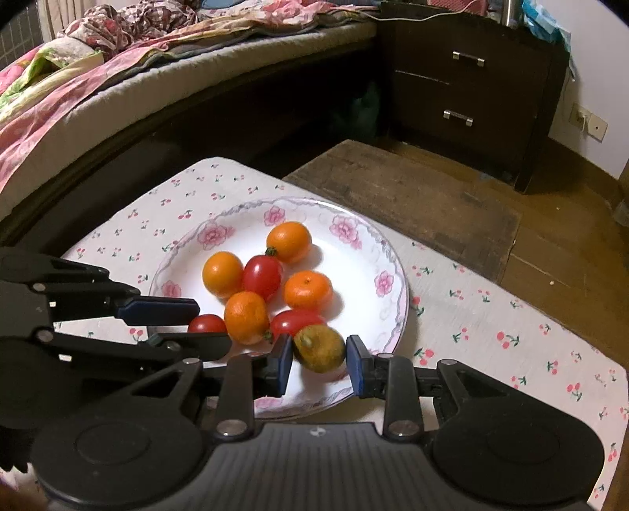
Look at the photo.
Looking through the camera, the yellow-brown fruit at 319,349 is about 13.6 cm away.
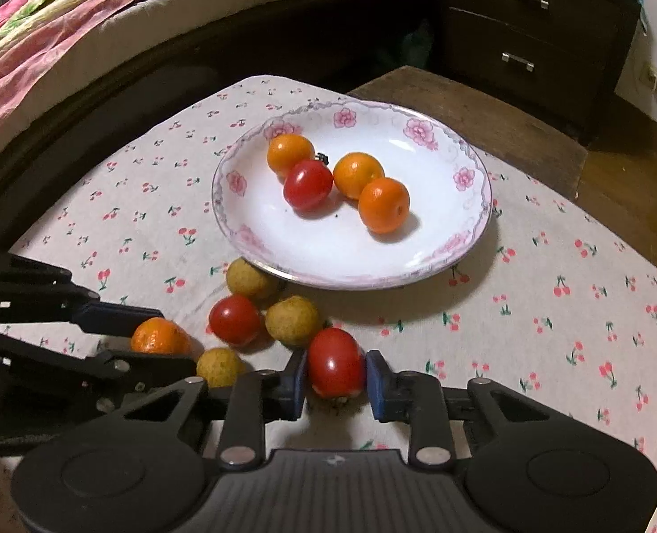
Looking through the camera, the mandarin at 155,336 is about 15.2 cm away.
